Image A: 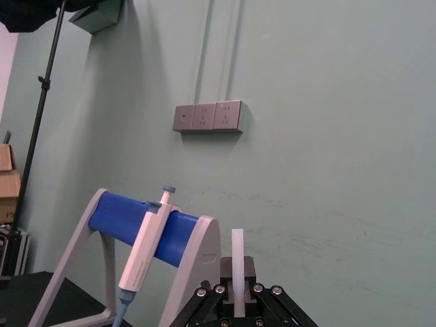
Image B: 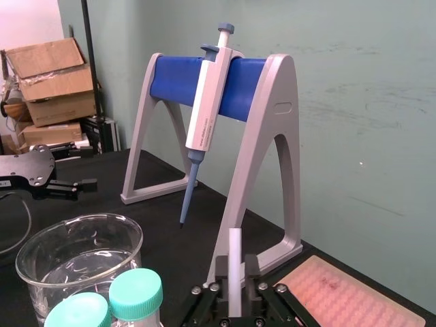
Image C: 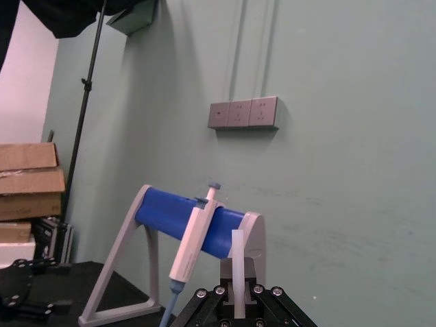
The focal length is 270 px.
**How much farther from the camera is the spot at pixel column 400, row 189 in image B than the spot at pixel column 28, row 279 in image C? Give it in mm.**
188

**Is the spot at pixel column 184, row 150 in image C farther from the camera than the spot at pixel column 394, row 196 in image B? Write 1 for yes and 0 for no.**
1

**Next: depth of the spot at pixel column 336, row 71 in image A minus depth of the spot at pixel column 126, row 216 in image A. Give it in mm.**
227

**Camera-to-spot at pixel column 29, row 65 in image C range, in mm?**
2257

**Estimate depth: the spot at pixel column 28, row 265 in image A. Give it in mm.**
1492

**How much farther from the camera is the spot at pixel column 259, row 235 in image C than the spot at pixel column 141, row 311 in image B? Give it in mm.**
192

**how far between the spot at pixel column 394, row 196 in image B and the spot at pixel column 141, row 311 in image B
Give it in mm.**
589

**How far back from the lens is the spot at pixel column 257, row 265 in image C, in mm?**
359

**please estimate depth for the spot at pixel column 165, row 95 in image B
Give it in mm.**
431

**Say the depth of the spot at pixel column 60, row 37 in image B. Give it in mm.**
2188

